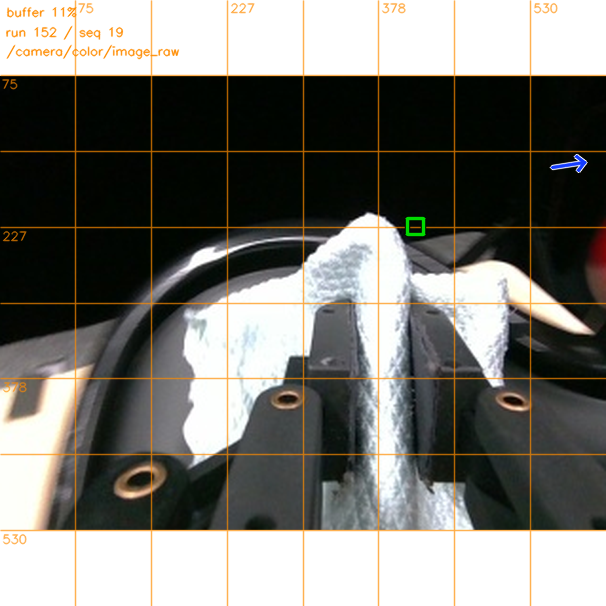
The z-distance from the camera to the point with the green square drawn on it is 1.194 m.
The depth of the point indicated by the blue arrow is 1.036 m.
